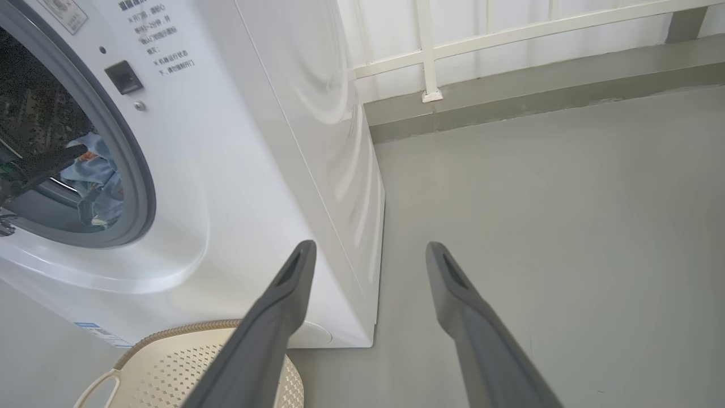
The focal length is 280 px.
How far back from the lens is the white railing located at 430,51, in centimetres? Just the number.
83.2
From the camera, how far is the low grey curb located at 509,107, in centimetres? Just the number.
84.8
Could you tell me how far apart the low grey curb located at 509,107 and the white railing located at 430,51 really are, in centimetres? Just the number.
29.9
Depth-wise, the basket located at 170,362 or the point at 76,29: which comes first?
point at 76,29
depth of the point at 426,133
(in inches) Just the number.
36.3
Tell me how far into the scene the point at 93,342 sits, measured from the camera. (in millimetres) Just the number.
606
